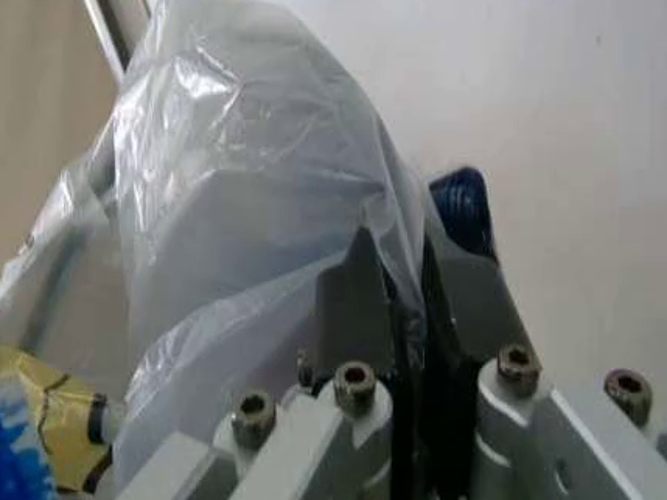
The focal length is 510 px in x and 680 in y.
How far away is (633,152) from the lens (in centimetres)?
39.4

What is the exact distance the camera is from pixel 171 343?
0.148 m

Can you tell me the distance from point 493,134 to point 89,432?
0.416 metres

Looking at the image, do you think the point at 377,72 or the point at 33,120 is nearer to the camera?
the point at 377,72

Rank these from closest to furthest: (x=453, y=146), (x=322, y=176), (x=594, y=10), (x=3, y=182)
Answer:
(x=322, y=176), (x=594, y=10), (x=453, y=146), (x=3, y=182)

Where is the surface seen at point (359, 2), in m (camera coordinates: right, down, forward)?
(0.029, -0.202, 0.548)

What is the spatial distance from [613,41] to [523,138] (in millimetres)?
101

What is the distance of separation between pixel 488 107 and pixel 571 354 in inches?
7.91

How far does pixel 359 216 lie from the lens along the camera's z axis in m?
0.134

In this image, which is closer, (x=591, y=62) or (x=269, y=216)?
(x=269, y=216)

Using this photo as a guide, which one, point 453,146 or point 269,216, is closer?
point 269,216

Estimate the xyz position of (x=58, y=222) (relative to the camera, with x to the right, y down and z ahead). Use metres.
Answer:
(-0.110, -0.008, 0.203)

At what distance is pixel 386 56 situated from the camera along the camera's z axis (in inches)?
21.50

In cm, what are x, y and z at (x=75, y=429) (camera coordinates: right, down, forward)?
(-8.1, 4.2, 15.9)

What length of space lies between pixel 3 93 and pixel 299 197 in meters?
2.136

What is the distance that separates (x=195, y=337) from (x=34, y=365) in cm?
7.4

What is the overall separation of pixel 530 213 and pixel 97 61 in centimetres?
195.6

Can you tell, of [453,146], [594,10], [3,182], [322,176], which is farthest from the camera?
[3,182]

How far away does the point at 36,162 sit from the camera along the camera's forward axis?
1.908m

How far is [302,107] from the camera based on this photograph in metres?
0.144

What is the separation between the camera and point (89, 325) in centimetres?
19.8

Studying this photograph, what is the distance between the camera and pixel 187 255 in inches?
5.90

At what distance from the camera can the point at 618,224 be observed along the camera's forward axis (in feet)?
1.382
